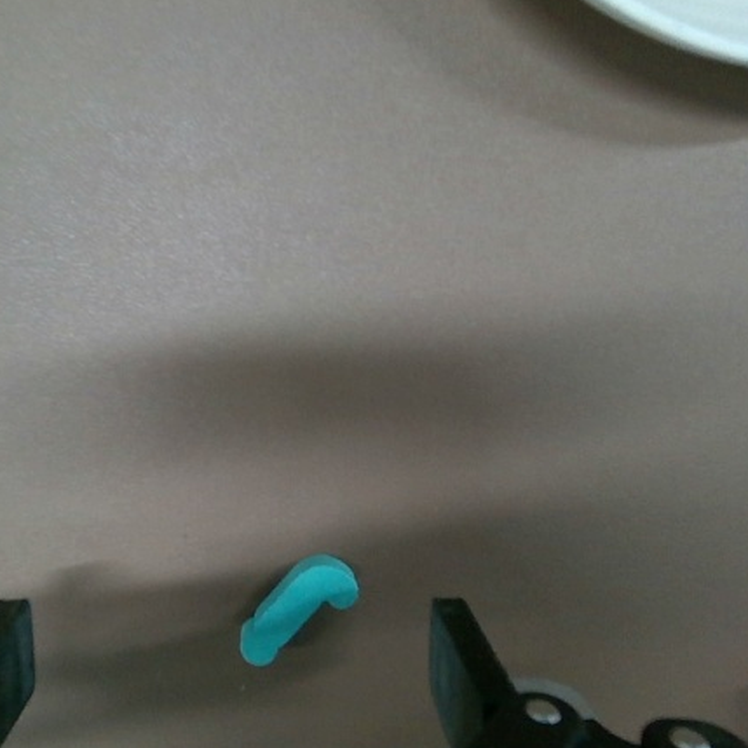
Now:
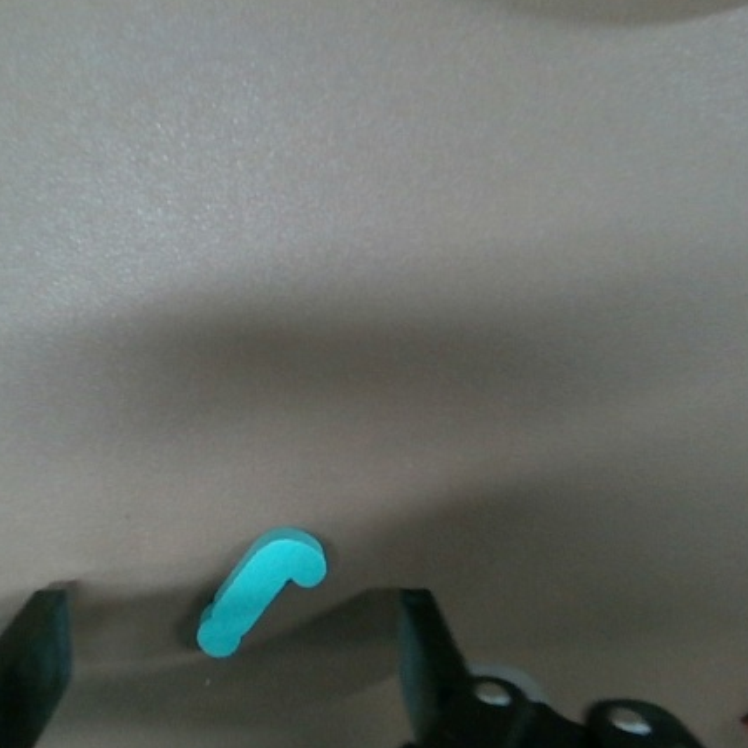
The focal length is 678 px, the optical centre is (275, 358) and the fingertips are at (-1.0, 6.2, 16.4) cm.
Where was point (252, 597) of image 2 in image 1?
[291, 615]
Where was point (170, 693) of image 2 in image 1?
[208, 696]
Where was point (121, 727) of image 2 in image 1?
[160, 724]
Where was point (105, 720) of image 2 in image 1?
[146, 717]
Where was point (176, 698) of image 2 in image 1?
[215, 701]
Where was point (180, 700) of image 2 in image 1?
[218, 703]
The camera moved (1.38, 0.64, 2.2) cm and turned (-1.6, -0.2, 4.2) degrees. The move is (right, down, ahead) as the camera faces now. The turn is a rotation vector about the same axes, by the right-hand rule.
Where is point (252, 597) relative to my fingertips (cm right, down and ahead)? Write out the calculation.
Same point in image 1: (291, 615)
Lens distortion: small
Corrected for the turn = (291, 615) rotated by (1.6, 0.2, -4.2) degrees = (311, 592)
Disparity in x = 311 − 252 = 59 px
Pixels from centre = 311 − 275 = 36 px
Depth = (focal length × move right − pixels from centre × move ahead) / disparity = (678 × 1.38 − 36 × 2.2) / 59 = (935.64 − 79.2) / 59 = 856.44 / 59 = 14.5 cm
Right of the camera = (x − centre x) × depth / focal length = (252 − 275) × 14.5 / 678 = -0.5 cm
Down from the camera = (y − centre y) × depth / focal length = (597 − 358) × 14.5 / 678 = 5.1 cm
From the fingertips = (right, down, depth) − fingertips = (-0.5, 5.1, 14.5) − (-1.0, 6.2, 16.4) = (0.5, -1.1, -1.9) cm
If I closed now, would that point be between the fingertips? maybe
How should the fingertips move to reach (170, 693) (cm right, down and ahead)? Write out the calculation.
Same point in image 1: (208, 696)
Lens distortion: small
Corrected for the turn = (208, 696) rotated by (1.6, 0.2, -4.2) degrees = (235, 676)
Disparity in x = 235 − 170 = 65 px
Pixels from centre = 235 − 275 = -40 px
Depth = (focal length × move right − pixels from centre × move ahead) / disparity = (678 × 1.38 − (-40) × 2.2) / 65 = (935.64 − (-88)) / 65 = 1023.64 / 65 = 15.7 cm
Right of the camera = (x − centre x) × depth / focal length = (170 − 275) × 15.7 / 678 = -2.4 cm
Down from the camera = (y − centre y) × depth / focal length = (693 − 358) × 15.7 / 678 = 7.8 cm
From the fingertips = (right, down, depth) − fingertips = (-2.4, 7.8, 15.7) − (-1.0, 6.2, 16.4) = (-1.4, 1.6, -0.7) cm
If I closed now, would that point be between the fingertips? maybe
